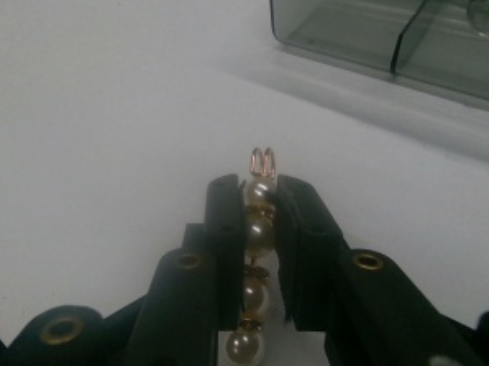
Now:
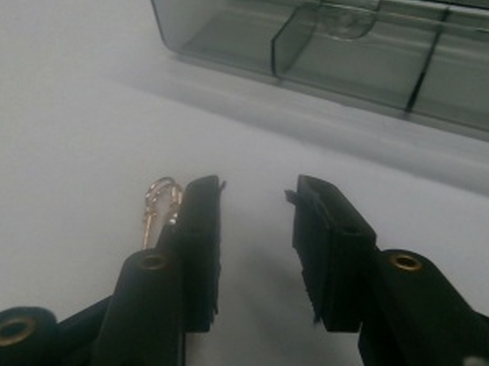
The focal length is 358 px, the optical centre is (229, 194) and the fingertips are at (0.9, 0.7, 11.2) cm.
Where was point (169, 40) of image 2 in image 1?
[278, 29]
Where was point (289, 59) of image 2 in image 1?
[406, 55]
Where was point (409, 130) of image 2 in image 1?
out of view
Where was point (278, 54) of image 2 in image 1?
[401, 49]
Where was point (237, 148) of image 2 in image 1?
[349, 145]
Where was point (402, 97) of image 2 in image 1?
out of view
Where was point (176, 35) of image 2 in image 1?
[285, 24]
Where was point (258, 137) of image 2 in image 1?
[372, 134]
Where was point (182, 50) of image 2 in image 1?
[289, 40]
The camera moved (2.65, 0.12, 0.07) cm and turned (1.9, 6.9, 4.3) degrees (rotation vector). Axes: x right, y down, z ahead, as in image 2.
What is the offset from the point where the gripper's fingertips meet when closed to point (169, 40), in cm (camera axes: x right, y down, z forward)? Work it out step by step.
In image 1: (278, 29)
Lens distortion: small
With the camera's turn undone = (278, 29) rotated by (-1.9, -6.9, -4.3) degrees = (222, 43)
Disparity in x = 222 - 169 = 53 px
Pixels from centre = 222 - 229 = -7 px
Depth = (focal length · move right - pixels from centre · move ahead) / disparity = (358 · 2.65 - (-7) · 0.07) / 53 = (948.7 - (-0.49)) / 53 = 949.19 / 53 = 17.9 cm
Right of the camera = (x - centre x) · depth / focal length = (169 - 229) · 17.9 / 358 = -3.0 cm
Down from the camera = (y - centre y) · depth / focal length = (40 - 194) · 17.9 / 358 = -7.7 cm
Offset = (right, down, depth) - fingertips = (-3.0, -7.7, 17.9) - (0.9, 0.7, 11.2) = (-3.9, -8.4, 6.7) cm
If I closed now, would that point be between the fingertips? no
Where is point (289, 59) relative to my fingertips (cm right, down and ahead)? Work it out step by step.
In image 1: (406, 55)
Lens distortion: small
With the camera's turn undone = (406, 55) rotated by (-1.9, -6.9, -4.3) degrees = (344, 64)
Disparity in x = 344 - 289 = 55 px
Pixels from centre = 344 - 229 = 115 px
Depth = (focal length · move right - pixels from centre · move ahead) / disparity = (358 · 2.65 - 115 · 0.07) / 55 = (948.7 - 8.05) / 55 = 940.65 / 55 = 17.1 cm
Right of the camera = (x - centre x) · depth / focal length = (289 - 229) · 17.1 / 358 = 2.9 cm
Down from the camera = (y - centre y) · depth / focal length = (59 - 194) · 17.1 / 358 = -6.4 cm
Offset = (right, down, depth) - fingertips = (2.9, -6.4, 17.1) - (0.9, 0.7, 11.2) = (2.0, -7.1, 5.9) cm
If I closed now, would that point be between the fingertips? no
